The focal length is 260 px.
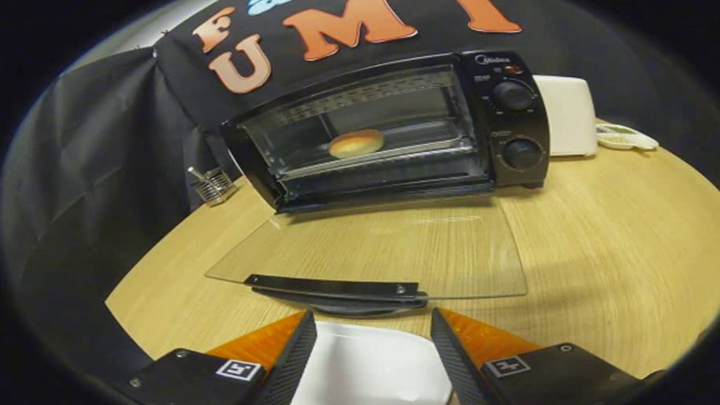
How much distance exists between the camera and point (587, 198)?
0.207 m

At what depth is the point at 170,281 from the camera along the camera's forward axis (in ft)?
1.203

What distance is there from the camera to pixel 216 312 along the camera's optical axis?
252 mm

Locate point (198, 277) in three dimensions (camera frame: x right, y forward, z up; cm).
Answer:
(-26.2, 34.2, -12.9)

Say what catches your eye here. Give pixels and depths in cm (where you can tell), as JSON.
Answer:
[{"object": "toaster oven", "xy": [397, 128]}, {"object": "empty white plate", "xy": [365, 390], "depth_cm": 12.2}, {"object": "black door handle", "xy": [338, 291], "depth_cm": 17.5}]

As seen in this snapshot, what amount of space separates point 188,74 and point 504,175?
3.898ft

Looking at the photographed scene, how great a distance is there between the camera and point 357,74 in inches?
9.20

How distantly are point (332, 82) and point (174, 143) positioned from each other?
1042mm

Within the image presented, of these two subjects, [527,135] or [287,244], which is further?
[287,244]

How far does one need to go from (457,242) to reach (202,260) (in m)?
0.413

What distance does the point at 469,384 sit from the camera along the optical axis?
0.065 metres

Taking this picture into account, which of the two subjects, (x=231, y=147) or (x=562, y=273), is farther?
(x=231, y=147)

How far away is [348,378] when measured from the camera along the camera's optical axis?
0.134m

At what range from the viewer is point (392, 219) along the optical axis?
30.3 cm

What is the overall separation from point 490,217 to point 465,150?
0.087m

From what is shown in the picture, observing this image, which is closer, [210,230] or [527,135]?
[527,135]

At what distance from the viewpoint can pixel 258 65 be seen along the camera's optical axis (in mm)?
732

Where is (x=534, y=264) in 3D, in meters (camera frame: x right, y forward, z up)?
(0.141, 0.170, -0.054)
